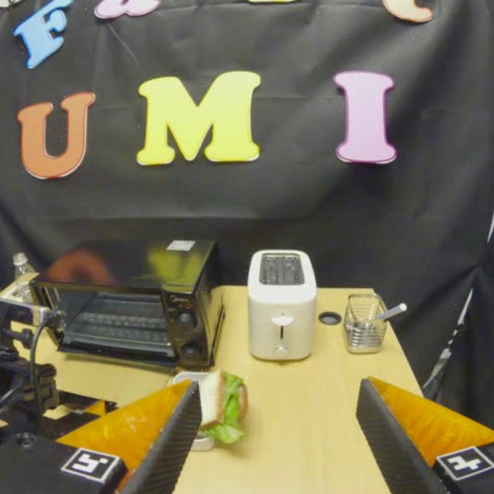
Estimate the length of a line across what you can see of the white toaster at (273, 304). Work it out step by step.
True size ~ 10.7 cm
Edges: (248, 304), (315, 304)
Apparent size = 315 - 248 = 67 px
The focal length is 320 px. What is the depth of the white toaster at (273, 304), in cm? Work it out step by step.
Depth = focal length * true size / apparent size = 320 * 10.7 / 67 = 51.1 cm
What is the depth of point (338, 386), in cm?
47.9
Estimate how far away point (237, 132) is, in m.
0.775
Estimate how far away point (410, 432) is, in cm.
8.9
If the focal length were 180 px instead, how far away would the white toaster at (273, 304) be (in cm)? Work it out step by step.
Depth = focal length * true size / apparent size = 180 * 10.7 / 67 = 28.7 cm
